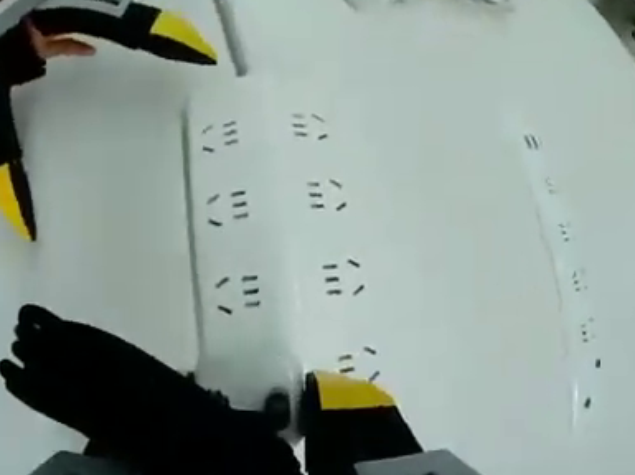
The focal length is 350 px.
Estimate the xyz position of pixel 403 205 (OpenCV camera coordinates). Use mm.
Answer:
(57, -21, 224)

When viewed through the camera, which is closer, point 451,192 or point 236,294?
point 236,294

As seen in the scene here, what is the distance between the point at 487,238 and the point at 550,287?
72 mm

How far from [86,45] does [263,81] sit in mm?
150

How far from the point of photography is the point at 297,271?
0.551ft

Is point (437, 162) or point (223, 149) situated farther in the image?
point (437, 162)

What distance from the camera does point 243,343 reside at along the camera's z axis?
156 mm

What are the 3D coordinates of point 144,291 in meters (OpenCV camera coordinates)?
(-0.099, 0.032, 0.183)

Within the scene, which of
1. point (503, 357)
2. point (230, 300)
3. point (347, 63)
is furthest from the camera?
point (347, 63)

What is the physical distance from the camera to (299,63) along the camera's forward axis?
9.81 inches

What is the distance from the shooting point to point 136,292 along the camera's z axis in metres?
0.182

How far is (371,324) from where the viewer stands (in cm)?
17.6

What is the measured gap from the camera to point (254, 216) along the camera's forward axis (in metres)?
0.175

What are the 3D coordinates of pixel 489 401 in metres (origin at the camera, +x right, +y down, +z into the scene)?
(0.118, 0.107, 0.193)

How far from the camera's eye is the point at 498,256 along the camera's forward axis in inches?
8.87

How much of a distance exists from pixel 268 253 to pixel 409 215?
10.3 centimetres

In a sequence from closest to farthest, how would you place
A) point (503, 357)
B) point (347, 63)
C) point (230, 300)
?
point (230, 300), point (503, 357), point (347, 63)

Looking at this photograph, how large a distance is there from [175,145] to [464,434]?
270mm

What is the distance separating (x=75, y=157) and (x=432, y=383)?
28.5cm

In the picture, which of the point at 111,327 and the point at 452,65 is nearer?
the point at 111,327

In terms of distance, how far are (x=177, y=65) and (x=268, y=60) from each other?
0.239 ft

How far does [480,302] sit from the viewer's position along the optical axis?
21.3 centimetres

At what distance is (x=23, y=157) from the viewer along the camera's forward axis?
196 millimetres
